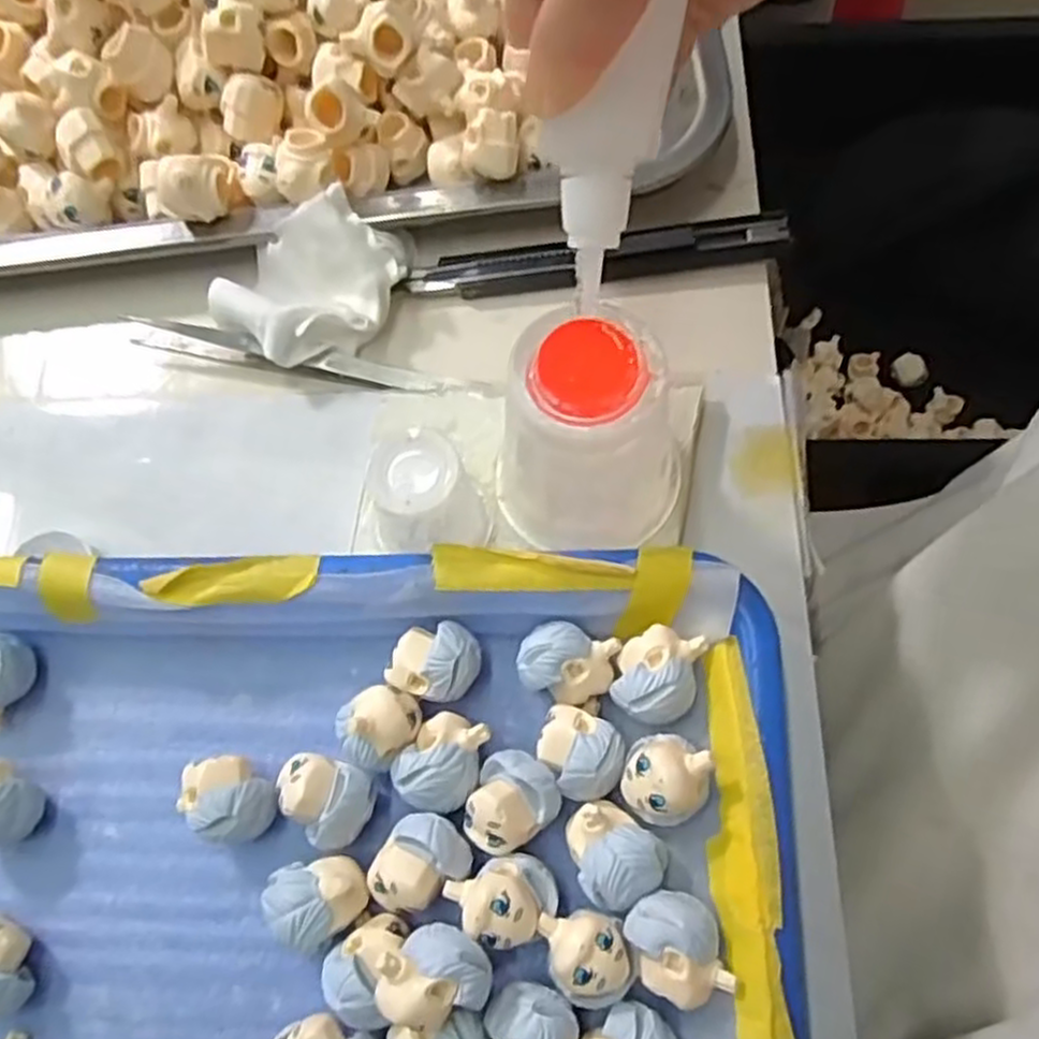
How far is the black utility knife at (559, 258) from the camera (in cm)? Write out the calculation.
Edges: (401, 288), (791, 234)
True size across the view ~ 14.0 cm
Size in the image = sqrt((791 - 401)**2 + (288 - 234)**2) = 394 px
Focal length ~ 790 px
Distance from the camera = focal length * true size / size in the image = 790 * 14.0 / 394 = 28.1 cm
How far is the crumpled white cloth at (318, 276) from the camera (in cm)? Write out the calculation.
Edges: (259, 352), (391, 234)
True size across the view ~ 6.2 cm
Size in the image = sqrt((391 - 259)**2 + (352 - 234)**2) = 177 px
Distance from the camera = focal length * true size / size in the image = 790 * 6.2 / 177 = 27.7 cm
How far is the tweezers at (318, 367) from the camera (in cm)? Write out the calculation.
Edges: (129, 325), (448, 390)
True size across the view ~ 11.6 cm
Size in the image = sqrt((448 - 129)**2 + (390 - 325)**2) = 326 px
Distance from the camera = focal length * true size / size in the image = 790 * 11.6 / 326 = 28.1 cm
